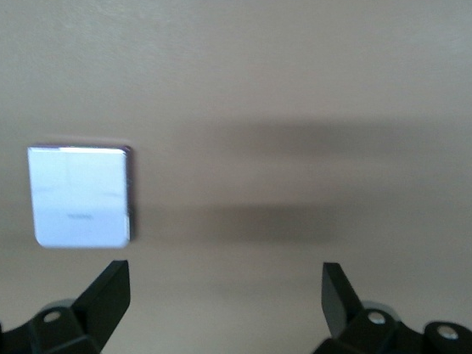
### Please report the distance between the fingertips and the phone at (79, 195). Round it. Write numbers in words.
Seven inches

